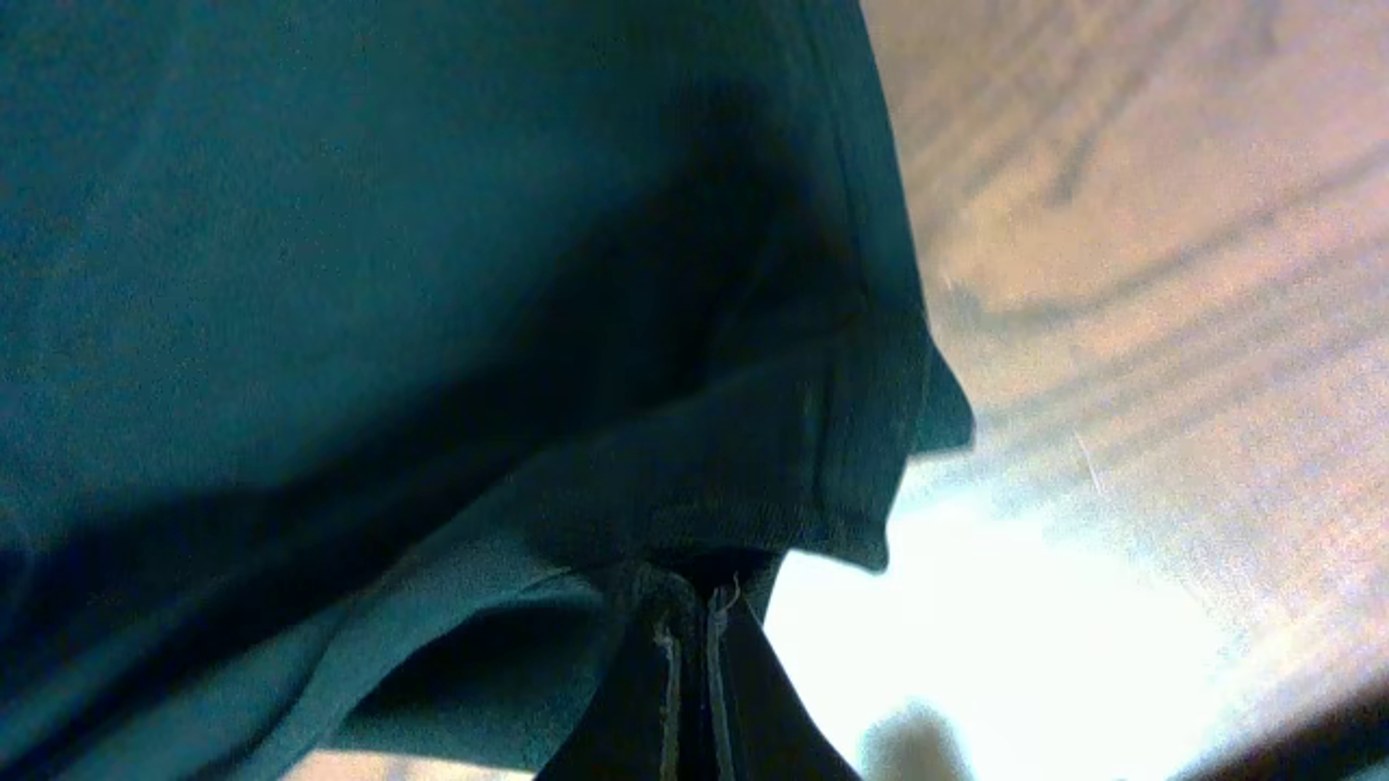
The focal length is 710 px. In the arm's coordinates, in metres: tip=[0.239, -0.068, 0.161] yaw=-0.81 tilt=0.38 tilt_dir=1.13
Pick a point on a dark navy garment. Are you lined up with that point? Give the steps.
Dark navy garment: pixel (465, 346)
Spot straight below the gripper: (755, 449)
Offset right in the picture ≈ -0.114 m
Offset up in the picture ≈ 0.037 m
Picture right, in the arm's axes = (cos(yaw), sin(yaw)) = (cos(-0.81), sin(-0.81)) = (0.689, -0.724)
Picture up, in the arm's axes = (-sin(yaw), cos(yaw)) = (0.724, 0.689)
Move = offset right × picture right + offset up × picture up = -0.114 × (0.689, -0.724) + 0.037 × (0.724, 0.689) = (-0.052, 0.108) m
New position = tip + move = (0.239, -0.068) + (-0.052, 0.108) = (0.187, 0.040) m
Distance to move = √((-0.052)² + 0.108²) = 0.120 m
Lined up (within 0.02 m)? 0.120 ≥ 0.02, so no
